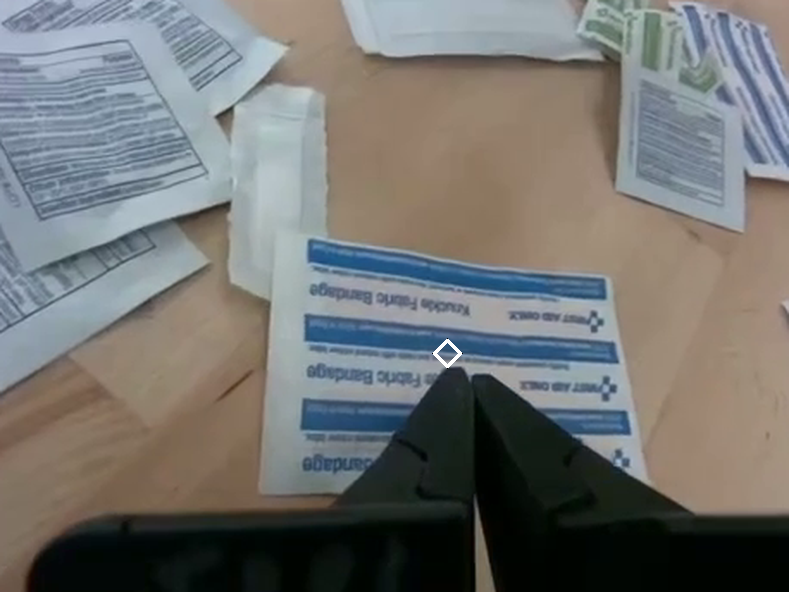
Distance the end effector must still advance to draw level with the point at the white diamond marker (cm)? 1.7 cm
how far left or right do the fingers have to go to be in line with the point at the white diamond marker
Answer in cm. Left: 0.5 cm
